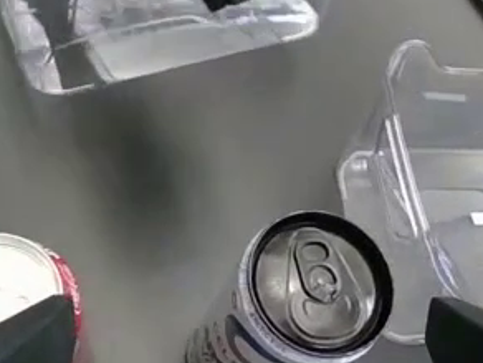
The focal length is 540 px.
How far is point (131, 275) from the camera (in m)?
0.347
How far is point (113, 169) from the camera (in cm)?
37.6
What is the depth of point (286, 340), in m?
0.181
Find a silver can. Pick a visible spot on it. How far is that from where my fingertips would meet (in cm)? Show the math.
Where the fingertips would meet: pixel (254, 308), depth ≈ 10.9 cm
Silver can: pixel (301, 314), depth ≈ 18.5 cm
Ahead = object depth - fingertip depth = 18.5 - 10.9 = 7.6 cm
Right of the fingertips ≈ 2.4 cm
Down from the fingertips ≈ 1.5 cm
Distance = √(ahead² + right² + down²) = √(7.6² + 2.4² + 1.5²) = 8.1 cm
